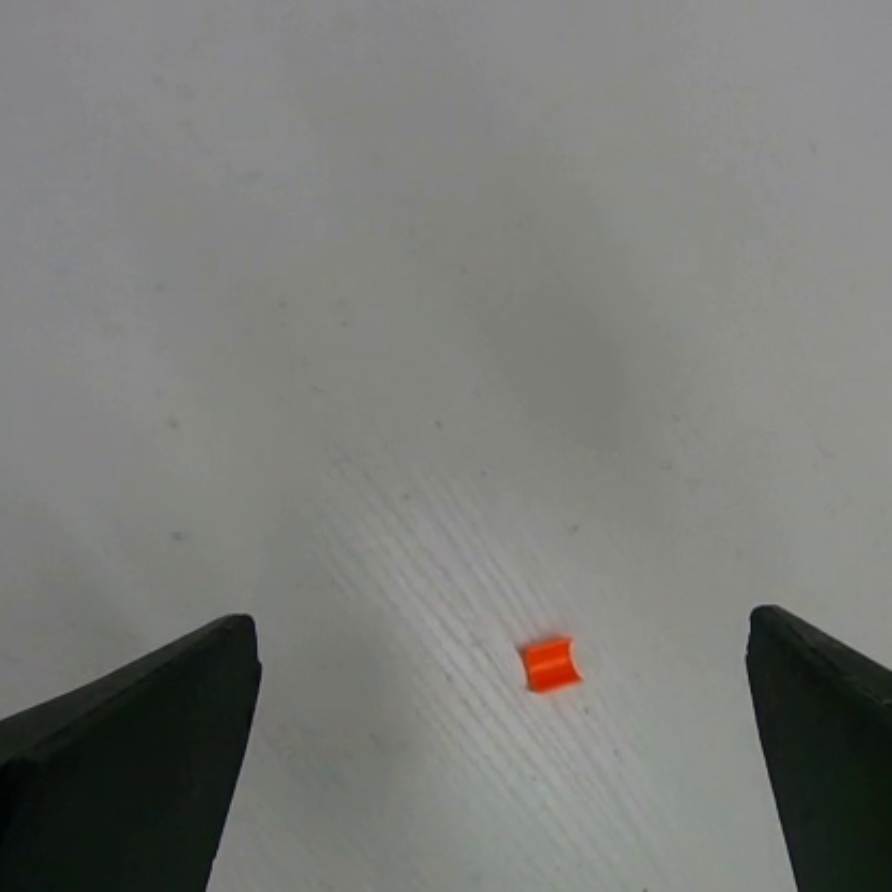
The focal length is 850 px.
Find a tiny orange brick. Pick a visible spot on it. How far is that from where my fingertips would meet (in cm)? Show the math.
Where the fingertips would meet: pixel (502, 630), depth ≈ 14.9 cm
Tiny orange brick: pixel (549, 663), depth ≈ 28.6 cm
Forward = object depth - fingertip depth = 28.6 - 14.9 = 13.7 cm
Right of the fingertips ≈ 1.1 cm
Down from the fingertips ≈ 2.9 cm
Distance = sqrt(forward^2 + right^2 + down^2) = sqrt(13.7^2 + 1.1^2 + 2.9^2) = 14.0 cm
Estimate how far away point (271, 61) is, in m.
0.287
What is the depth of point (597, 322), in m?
0.312
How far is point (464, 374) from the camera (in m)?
0.294
